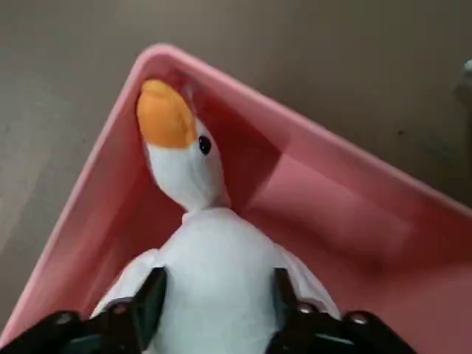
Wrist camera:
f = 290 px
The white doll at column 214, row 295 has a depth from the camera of 131 mm.
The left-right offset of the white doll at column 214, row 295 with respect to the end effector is 2 mm left.
